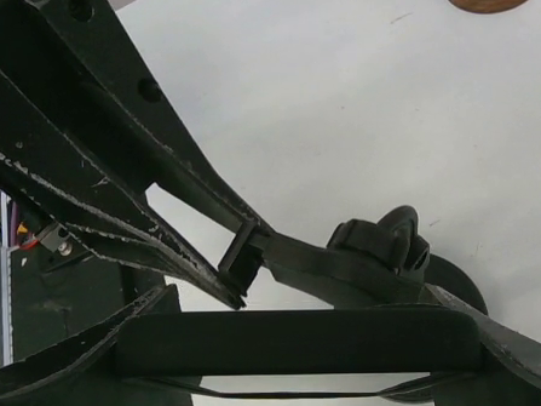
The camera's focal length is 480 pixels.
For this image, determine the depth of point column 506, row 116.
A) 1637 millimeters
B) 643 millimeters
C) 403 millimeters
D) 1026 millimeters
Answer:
C
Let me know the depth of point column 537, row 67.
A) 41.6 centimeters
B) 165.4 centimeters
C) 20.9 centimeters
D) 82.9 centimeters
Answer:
A
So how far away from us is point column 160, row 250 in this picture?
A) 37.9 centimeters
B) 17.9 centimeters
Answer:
B
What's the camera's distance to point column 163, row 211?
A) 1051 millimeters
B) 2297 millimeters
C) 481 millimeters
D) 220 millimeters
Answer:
C
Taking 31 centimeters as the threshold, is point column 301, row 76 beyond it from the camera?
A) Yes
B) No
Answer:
A
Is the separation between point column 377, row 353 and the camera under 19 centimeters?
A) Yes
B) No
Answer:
A
